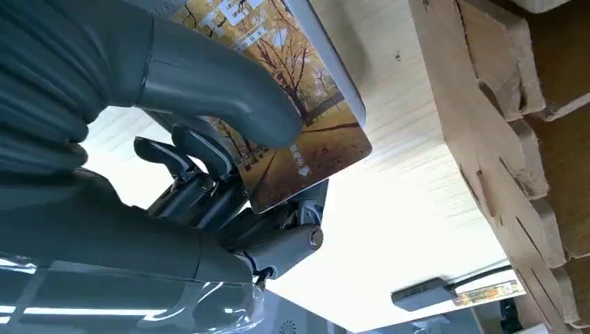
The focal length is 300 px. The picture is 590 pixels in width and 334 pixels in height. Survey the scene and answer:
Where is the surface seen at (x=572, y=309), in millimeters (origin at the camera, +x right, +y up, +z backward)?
(104, -53, -112)

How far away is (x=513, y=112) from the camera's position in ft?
0.264

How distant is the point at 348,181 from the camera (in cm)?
25.7

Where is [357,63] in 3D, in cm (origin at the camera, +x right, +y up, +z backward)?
(3.6, 6.1, -17.2)

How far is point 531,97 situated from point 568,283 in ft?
0.248

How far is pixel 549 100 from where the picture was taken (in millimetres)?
79

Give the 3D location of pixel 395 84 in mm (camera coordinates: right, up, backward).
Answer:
(61, 52, -184)

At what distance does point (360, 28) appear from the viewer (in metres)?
0.156

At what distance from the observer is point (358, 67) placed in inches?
6.84

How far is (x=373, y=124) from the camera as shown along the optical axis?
0.209 m

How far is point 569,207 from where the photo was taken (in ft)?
0.342

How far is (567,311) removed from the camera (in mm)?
113

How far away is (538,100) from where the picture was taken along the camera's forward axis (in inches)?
3.02
